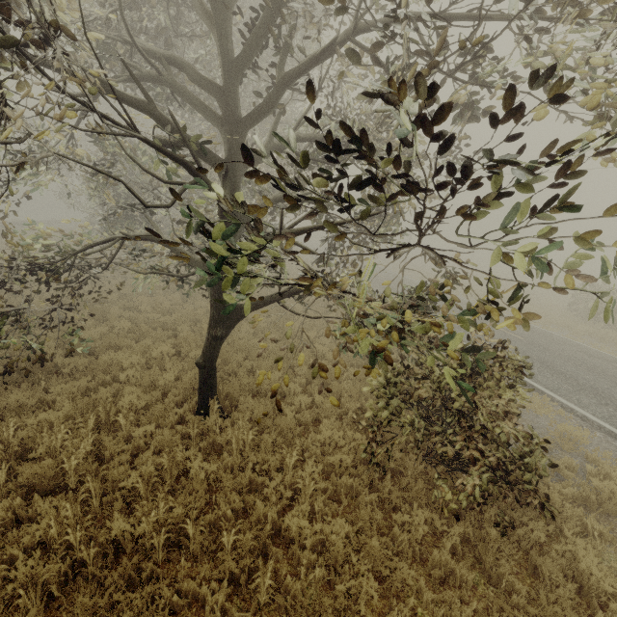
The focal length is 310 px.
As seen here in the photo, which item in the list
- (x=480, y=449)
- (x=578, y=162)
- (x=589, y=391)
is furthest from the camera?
(x=589, y=391)

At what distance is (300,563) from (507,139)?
559cm

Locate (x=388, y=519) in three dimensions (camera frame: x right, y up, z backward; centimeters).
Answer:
(140, -367, -538)

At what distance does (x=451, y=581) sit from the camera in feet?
14.7

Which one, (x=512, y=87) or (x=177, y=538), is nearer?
(x=512, y=87)

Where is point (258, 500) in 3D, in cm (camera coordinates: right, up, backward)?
(-82, -317, -509)

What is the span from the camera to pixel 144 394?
24.0 feet

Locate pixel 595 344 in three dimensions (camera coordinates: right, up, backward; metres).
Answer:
(15.05, -1.90, -16.19)

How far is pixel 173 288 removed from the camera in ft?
54.5

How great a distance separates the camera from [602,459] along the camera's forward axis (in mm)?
7289

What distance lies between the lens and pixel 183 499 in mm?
4879

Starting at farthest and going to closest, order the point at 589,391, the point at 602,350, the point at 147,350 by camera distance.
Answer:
1. the point at 602,350
2. the point at 589,391
3. the point at 147,350

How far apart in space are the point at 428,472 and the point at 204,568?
4.15 meters

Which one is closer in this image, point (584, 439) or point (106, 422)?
point (106, 422)

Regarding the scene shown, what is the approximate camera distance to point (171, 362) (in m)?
8.90

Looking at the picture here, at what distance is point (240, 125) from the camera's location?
5809mm

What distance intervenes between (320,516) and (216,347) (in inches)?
148

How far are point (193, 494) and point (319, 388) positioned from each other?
3.58 meters

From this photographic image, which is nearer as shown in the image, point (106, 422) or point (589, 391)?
point (106, 422)

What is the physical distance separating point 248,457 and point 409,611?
3492 millimetres

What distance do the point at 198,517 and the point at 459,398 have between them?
4630mm

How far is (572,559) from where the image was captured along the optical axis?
482 cm

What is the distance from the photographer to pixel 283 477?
5.64m
